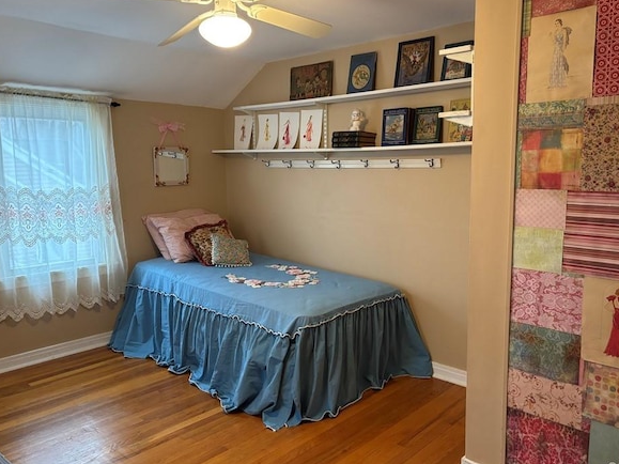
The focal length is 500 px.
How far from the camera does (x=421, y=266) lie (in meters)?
3.46

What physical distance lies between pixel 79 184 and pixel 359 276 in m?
2.23

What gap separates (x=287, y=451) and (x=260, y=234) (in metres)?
2.35

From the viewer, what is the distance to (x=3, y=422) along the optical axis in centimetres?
285

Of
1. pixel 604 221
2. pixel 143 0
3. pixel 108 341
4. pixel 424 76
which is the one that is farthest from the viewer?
pixel 108 341

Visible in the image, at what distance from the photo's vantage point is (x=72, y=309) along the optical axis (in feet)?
12.6

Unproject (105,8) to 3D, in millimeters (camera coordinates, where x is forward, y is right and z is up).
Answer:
(2782, -1144, 1255)

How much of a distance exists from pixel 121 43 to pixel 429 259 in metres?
2.60

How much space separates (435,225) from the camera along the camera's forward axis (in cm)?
335

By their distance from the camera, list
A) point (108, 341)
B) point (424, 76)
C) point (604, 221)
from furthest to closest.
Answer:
1. point (108, 341)
2. point (424, 76)
3. point (604, 221)

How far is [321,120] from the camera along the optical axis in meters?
3.89

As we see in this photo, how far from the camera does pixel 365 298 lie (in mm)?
3186

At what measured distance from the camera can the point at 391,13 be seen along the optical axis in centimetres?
294

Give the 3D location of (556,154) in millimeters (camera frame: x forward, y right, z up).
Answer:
(1909, 952, 299)

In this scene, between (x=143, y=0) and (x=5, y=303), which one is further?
(x=5, y=303)

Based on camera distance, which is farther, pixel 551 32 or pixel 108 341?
pixel 108 341

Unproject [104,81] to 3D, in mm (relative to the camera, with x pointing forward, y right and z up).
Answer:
(3737, -1542, 1129)

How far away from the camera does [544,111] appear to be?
6.29 ft

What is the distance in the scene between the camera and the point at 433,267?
340 cm

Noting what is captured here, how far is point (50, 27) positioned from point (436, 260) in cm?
289

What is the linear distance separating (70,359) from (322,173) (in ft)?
7.87

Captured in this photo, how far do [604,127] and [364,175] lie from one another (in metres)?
2.02

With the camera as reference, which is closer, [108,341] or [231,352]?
[231,352]
